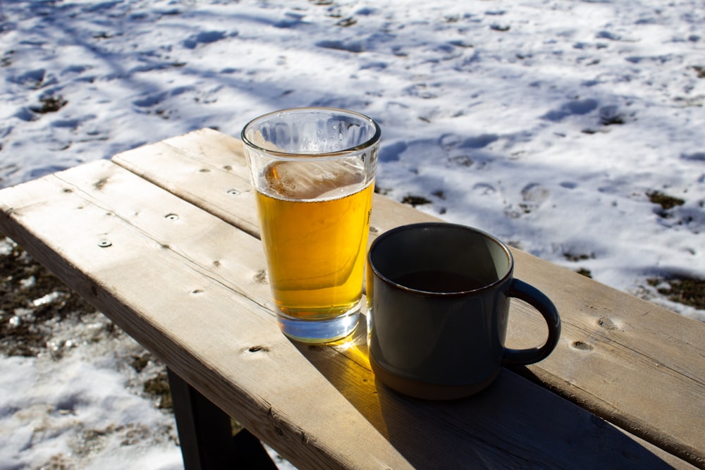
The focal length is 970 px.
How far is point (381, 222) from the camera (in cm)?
80.6
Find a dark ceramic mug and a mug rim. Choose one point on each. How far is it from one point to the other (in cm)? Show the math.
Dark ceramic mug: pixel (445, 310), depth ≈ 55.6 cm
Mug rim: pixel (450, 226), depth ≈ 61.0 cm
Gap in the image plane ≈ 4.9 cm
Depth gap = 61.0 - 55.6 = 5.4 cm
Straight-line distance = sqrt(gap in the image plane^2 + depth gap^2) = sqrt(4.9^2 + 5.4^2) = 7.3 cm
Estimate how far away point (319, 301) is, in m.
0.633
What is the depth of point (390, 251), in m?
0.607
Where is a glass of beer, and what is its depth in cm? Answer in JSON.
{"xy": [314, 213], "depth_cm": 59.3}
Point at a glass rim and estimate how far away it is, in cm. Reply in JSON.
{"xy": [312, 154], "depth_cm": 57.6}
